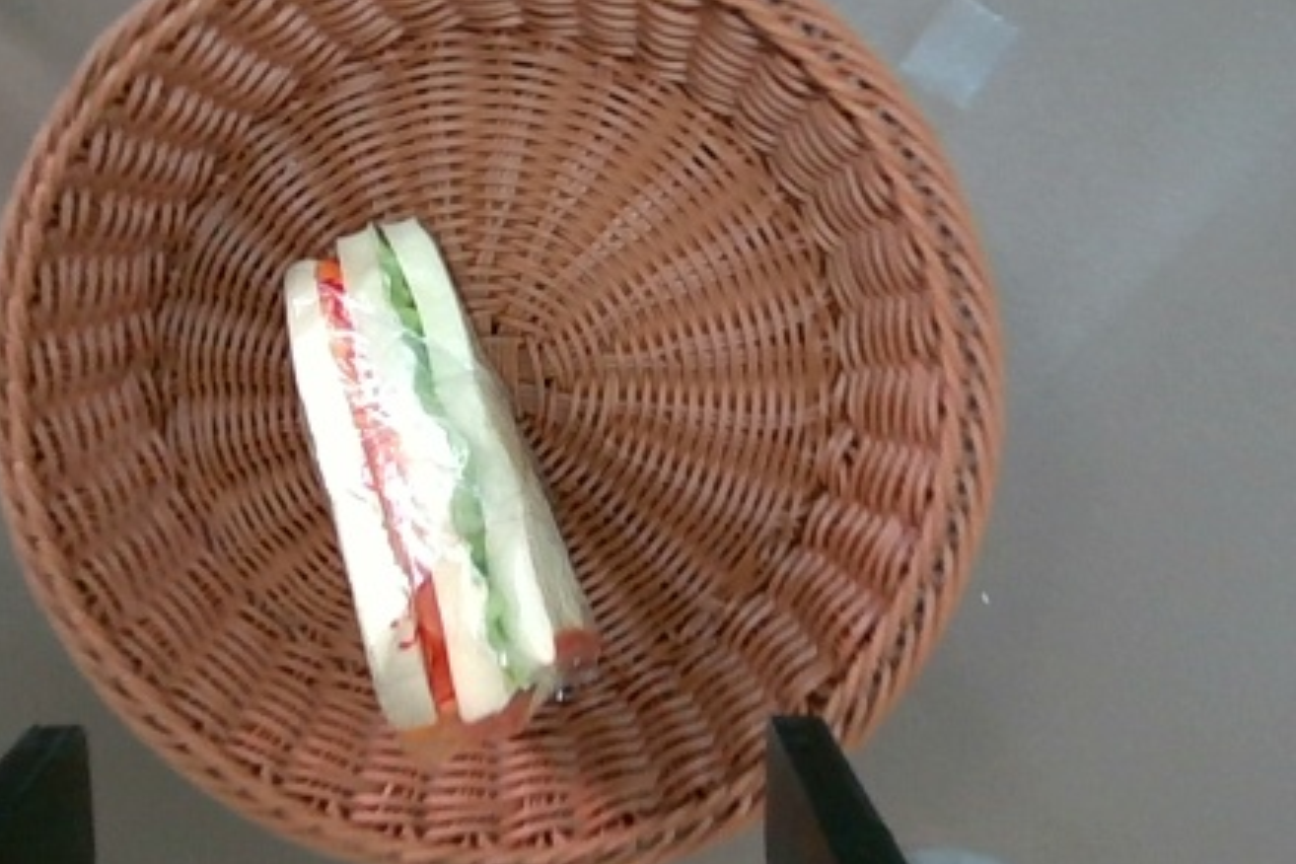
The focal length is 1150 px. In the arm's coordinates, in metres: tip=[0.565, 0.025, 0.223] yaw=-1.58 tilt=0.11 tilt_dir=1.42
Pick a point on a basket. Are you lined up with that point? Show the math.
Basket: at (143, 181)
Going straight down, the gripper lands at: (516, 431)
Offset right in the picture ≈ -0.119 m
Offset up in the picture ≈ 0.065 m
Picture right, in the arm's axes = (cos(yaw), sin(yaw)) = (cos(-1.58), sin(-1.58)) = (-0.009, -1.000)
Picture up, in the arm's axes = (-sin(yaw), cos(yaw)) = (1.000, -0.009)
Move = offset right * picture right + offset up * picture up = -0.119 * (-0.009, -1.000) + 0.065 * (1.000, -0.009) = (0.066, 0.118) m
Target = tip + move = (0.565, 0.025) + (0.066, 0.118) = (0.631, 0.143) m
Length of the move = sqrt(0.066^2 + 0.118^2) = 0.135 m
Lined up (within 0.02 m)? 0.135 >= 0.02, so no
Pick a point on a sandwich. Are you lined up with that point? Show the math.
Sandwich: at (427, 474)
Going straight down, the gripper lands at: (516, 431)
Offset right in the picture ≈ -0.021 m
Offset up in the picture ≈ -0.008 m
Picture right, in the arm's axes = (cos(yaw), sin(yaw)) = (cos(-1.58), sin(-1.58)) = (-0.009, -1.000)
Picture up, in the arm's axes = (-sin(yaw), cos(yaw)) = (1.000, -0.009)
Move = offset right * picture right + offset up * picture up = -0.021 * (-0.009, -1.000) + (-0.008) * (1.000, -0.009) = (-0.008, 0.021) m
Target = tip + move = (0.565, 0.025) + (-0.008, 0.021) = (0.557, 0.046) m
Length of the move = sqrt((-0.008)^2 + 0.021^2) = 0.022 m
Lined up (within 0.02 m)? 0.022 >= 0.02, so no
